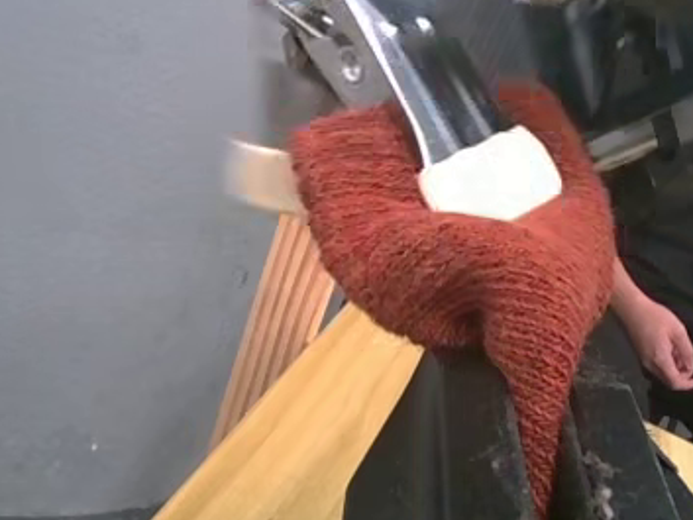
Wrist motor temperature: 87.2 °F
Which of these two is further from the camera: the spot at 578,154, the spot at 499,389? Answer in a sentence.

The spot at 578,154 is further.

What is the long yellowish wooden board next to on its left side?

a grey wall or surface

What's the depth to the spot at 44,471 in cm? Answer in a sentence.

I'd estimate 85.0 centimetres.

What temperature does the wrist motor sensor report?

The wrist motor sensor reports 87.2 °F.

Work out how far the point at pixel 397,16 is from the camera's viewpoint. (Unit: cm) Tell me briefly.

Close to 10.3 centimetres.

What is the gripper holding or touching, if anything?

It is holding a rusty red knitted item.

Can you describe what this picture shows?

A close-up view shows a rusty red knitted item in front of dark gripper parts, with wooden boards, a plain grey surface and a person's hand nearby.

